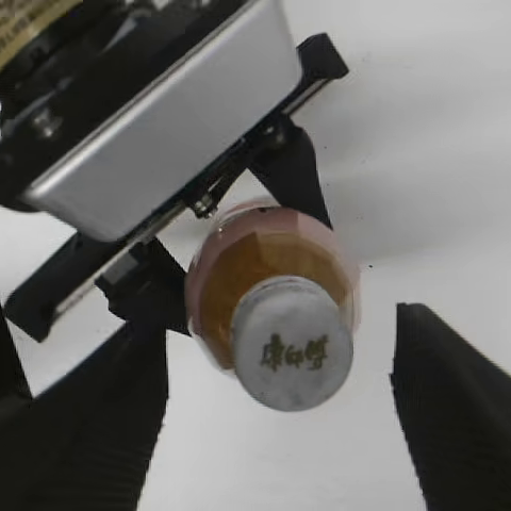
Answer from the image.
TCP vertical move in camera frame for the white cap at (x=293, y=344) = up
